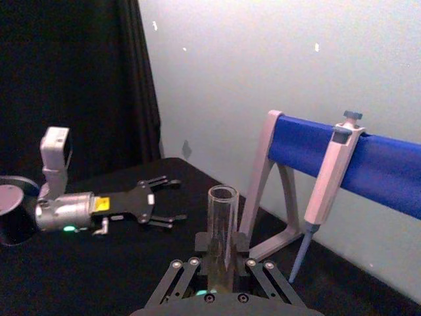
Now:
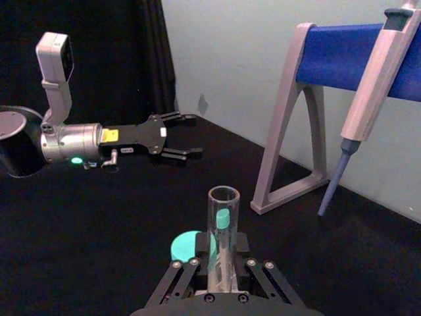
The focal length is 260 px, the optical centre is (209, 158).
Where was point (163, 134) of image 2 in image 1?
[151, 202]
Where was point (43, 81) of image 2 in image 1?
[44, 168]
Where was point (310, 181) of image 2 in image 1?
[284, 236]
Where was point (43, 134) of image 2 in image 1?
[39, 207]
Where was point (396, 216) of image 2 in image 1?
[359, 272]
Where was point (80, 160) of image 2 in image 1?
[72, 228]
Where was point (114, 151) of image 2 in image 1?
[105, 219]
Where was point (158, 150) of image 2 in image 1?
[146, 218]
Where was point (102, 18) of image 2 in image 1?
[91, 70]
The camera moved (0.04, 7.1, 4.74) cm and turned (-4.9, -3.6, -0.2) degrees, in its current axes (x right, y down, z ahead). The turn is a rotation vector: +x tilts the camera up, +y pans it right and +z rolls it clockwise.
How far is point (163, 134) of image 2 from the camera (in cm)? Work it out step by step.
Match in image 1: (151, 202)
Lens distortion: small
Without the rotation = (151, 202) rotated by (4.9, 3.6, 0.2) degrees = (168, 179)
Shift in y = 179 - 134 = 45 px
Pixels from centre = 179 - 158 = 21 px
Depth = (focal length · move down - pixels from centre · move ahead) / shift = (260 · 7.1 - 21 · 4.74) / 45 = (1846 - 99.54) / 45 = 1746.46 / 45 = 38.8 cm
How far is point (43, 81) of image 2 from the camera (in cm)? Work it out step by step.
Match in image 1: (44, 168)
Lens distortion: small
Without the rotation = (44, 168) rotated by (4.9, 3.6, 0.2) degrees = (66, 145)
Shift in y = 145 - 81 = 64 px
Pixels from centre = 145 - 158 = -13 px
Depth = (focal length · move down - pixels from centre · move ahead) / shift = (260 · 7.1 - (-13) · 4.74) / 64 = (1846 - (-61.62)) / 64 = 1907.62 / 64 = 29.8 cm
